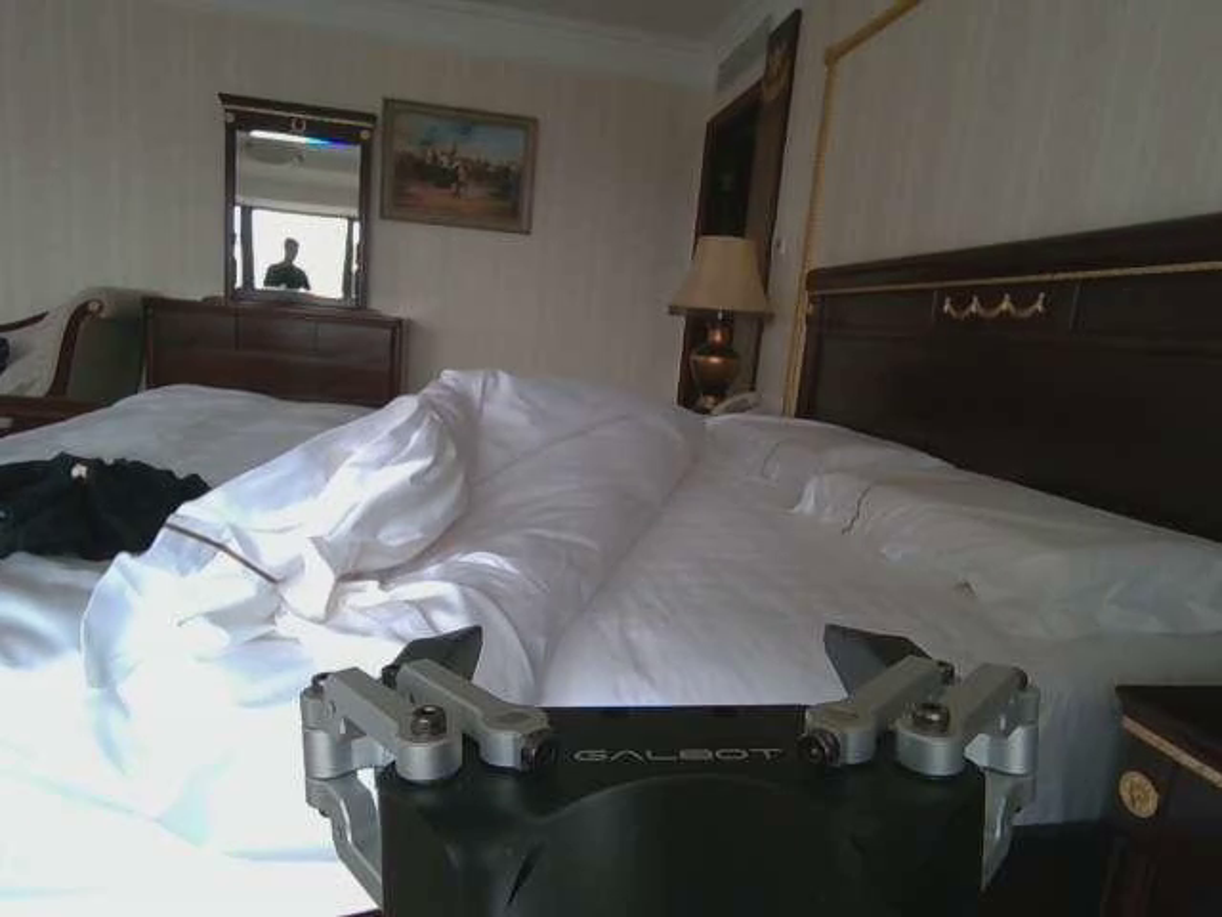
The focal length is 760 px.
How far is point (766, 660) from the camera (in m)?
0.848
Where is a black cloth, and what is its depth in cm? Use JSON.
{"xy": [83, 507], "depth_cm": 89.9}
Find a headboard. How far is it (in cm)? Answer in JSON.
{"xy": [1051, 363], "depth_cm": 159.1}
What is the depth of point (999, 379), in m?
1.739
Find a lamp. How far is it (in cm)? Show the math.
Location: (722, 285)
Opposite edges: (692, 373), (748, 239)
Apparent size = sqrt((748 - 692)^2 + (373 - 239)^2) = 145 px
Physical size ≈ 58.0 cm
Depth = focal length * physical size / apparent size = 760 * 58.0 / 145 = 304.0 cm
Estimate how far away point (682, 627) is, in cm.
90.3
